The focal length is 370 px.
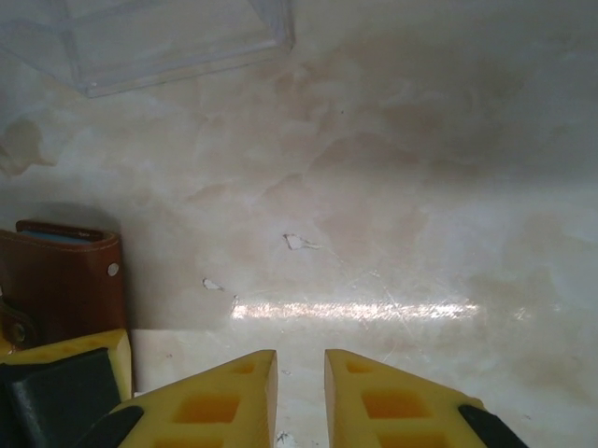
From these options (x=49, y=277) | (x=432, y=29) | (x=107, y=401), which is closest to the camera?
(x=432, y=29)

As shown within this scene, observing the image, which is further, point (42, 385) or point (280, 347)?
point (280, 347)

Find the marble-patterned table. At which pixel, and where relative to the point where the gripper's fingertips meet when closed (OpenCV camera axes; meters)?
[392, 187], offset (0.037, -0.052, 0.055)

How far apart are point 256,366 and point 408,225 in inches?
3.71

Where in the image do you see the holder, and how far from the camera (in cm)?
(61, 289), 17.7 cm

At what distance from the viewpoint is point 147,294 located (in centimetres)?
19.8

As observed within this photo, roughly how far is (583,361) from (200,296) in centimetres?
17.1

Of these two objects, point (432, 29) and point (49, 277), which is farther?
point (49, 277)

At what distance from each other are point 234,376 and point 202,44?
13.6cm

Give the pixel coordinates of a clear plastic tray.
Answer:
(168, 47)

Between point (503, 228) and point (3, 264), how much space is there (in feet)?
0.781

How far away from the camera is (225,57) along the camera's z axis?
6.00 inches

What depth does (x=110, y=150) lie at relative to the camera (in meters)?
0.180

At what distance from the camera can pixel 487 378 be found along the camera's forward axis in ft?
0.518

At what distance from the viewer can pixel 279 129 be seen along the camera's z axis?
0.154 meters

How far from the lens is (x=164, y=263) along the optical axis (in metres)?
0.189

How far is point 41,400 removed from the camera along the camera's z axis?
13.0 centimetres

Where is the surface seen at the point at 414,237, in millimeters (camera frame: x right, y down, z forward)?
(47, 4, 151)

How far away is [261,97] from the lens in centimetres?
15.3

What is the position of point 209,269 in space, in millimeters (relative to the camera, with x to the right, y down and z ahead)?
(-44, 20, 183)
